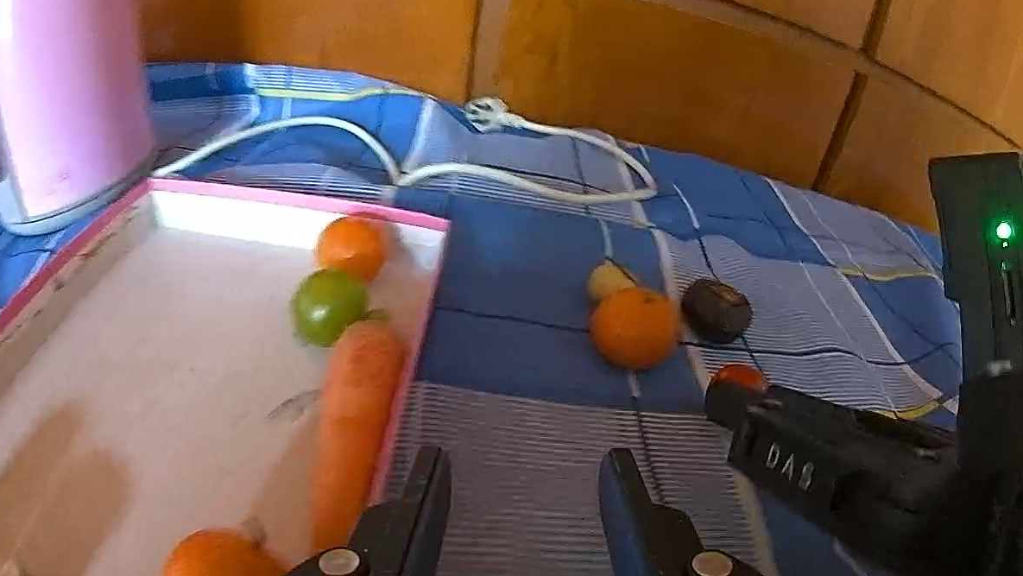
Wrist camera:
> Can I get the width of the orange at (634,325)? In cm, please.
Best guess: 3.9 cm.
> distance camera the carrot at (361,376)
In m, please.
The camera is 0.172 m from the carrot at (361,376).
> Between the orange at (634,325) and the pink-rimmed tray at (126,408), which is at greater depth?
Farther: the orange
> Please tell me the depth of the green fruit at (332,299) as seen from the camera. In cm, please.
The camera is 20.1 cm from the green fruit at (332,299).
